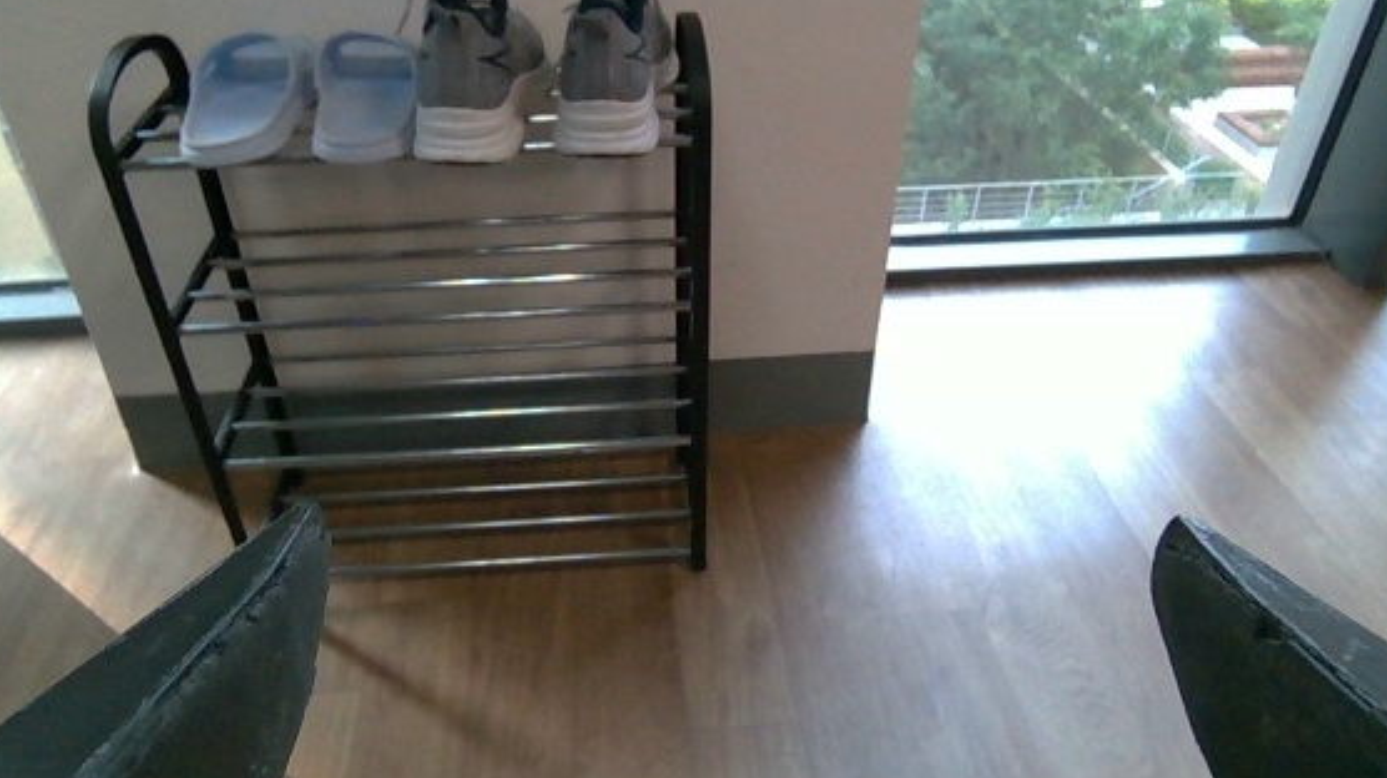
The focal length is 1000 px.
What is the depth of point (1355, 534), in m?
1.148
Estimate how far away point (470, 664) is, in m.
0.978
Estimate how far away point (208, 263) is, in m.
0.983
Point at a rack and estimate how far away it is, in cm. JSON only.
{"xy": [570, 442], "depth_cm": 117.1}
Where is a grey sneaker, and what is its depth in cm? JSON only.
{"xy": [619, 58], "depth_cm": 76.3}
